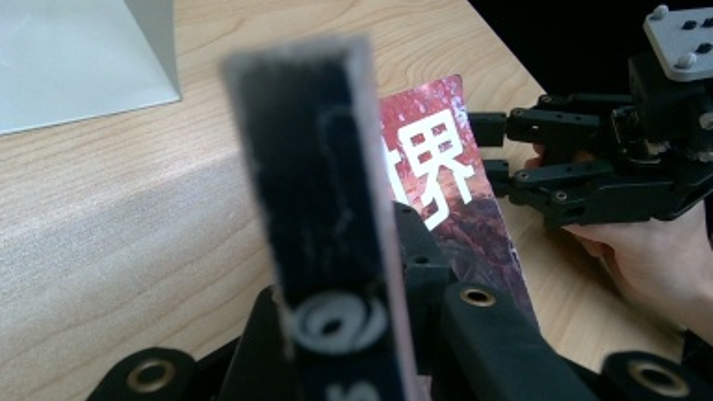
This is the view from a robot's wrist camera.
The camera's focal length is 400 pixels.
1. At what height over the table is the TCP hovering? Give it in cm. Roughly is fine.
The tips are 7 cm up.
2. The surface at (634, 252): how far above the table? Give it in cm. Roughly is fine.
Its height is 5 cm.
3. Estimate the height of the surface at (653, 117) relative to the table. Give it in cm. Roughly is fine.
It's 10 cm up.
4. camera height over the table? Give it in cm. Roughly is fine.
The camera is at 16 cm.
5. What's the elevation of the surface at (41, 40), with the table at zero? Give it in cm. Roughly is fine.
Its height is 0 cm.
